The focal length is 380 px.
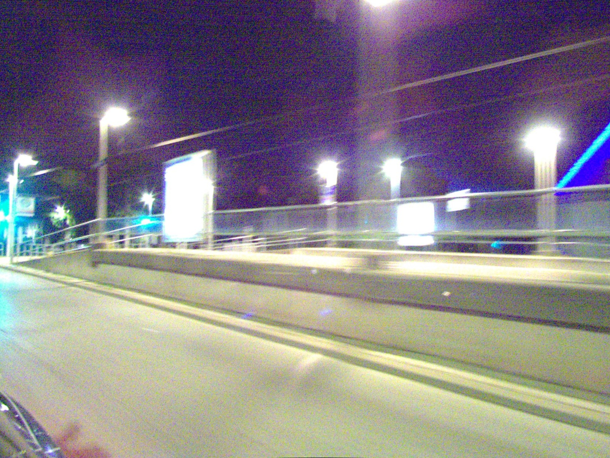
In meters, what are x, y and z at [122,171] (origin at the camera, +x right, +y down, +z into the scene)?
(-23.12, -7.07, 49.57)

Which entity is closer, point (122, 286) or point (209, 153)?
point (209, 153)

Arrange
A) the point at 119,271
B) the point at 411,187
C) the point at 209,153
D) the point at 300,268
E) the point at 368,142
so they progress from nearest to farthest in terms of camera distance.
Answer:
1. the point at 368,142
2. the point at 300,268
3. the point at 209,153
4. the point at 119,271
5. the point at 411,187

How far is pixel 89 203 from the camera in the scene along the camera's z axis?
58.6 metres

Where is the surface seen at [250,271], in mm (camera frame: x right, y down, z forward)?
(-921, 701, 6516)

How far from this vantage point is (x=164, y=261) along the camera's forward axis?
8599mm

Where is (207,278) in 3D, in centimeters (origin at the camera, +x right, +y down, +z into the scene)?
(-190, 95, 760)

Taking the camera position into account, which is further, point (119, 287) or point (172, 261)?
point (119, 287)

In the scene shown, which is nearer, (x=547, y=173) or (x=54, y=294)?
(x=54, y=294)

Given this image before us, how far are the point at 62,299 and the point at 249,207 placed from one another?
523cm

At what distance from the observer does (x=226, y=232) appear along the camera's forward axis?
24.3 feet

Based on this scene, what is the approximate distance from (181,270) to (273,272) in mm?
2945

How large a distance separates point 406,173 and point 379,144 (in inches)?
1472

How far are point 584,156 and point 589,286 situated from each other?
1320 inches

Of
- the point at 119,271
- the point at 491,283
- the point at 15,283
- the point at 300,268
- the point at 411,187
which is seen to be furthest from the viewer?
the point at 411,187

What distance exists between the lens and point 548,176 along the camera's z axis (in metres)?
13.3

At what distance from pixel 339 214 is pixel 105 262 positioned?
42.1m

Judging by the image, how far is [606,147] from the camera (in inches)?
1126

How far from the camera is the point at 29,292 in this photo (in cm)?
994

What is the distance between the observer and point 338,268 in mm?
5187

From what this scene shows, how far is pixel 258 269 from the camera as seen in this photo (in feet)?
21.0

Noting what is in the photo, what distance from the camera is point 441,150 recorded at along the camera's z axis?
1196cm

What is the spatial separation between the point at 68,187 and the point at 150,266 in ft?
217
